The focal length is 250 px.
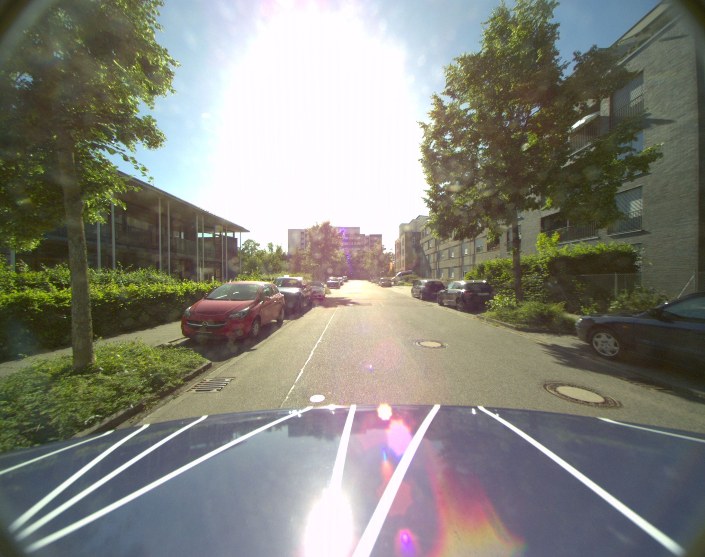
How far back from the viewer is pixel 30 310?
16.1 feet

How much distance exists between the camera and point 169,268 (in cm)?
2062

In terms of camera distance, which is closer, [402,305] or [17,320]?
[17,320]

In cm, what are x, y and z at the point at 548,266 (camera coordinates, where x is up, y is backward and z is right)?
(62, -1065, 836)

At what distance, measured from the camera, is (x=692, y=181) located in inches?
420

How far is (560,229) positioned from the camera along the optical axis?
17653 millimetres

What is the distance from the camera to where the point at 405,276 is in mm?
53407

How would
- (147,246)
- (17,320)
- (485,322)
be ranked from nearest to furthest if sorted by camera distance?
1. (17,320)
2. (485,322)
3. (147,246)

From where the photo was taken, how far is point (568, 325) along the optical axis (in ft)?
23.4

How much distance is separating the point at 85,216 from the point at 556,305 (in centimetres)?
1441

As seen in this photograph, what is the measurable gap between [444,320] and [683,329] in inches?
244

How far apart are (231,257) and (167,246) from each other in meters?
10.0

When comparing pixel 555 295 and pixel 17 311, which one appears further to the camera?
pixel 555 295

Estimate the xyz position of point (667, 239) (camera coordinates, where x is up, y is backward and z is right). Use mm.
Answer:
(1931, -11530, 14586)

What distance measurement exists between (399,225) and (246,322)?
6901cm

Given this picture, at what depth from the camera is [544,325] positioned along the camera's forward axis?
7.36m

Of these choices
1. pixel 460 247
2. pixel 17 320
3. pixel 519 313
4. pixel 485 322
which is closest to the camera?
pixel 17 320

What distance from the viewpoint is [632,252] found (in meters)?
10.6

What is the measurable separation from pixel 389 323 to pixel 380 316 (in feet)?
4.53

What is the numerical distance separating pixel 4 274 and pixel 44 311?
354 cm

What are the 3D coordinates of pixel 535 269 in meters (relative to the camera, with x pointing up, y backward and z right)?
(0.52, -11.51, 8.45)

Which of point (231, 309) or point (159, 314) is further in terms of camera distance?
point (159, 314)

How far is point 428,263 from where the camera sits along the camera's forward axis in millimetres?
50280
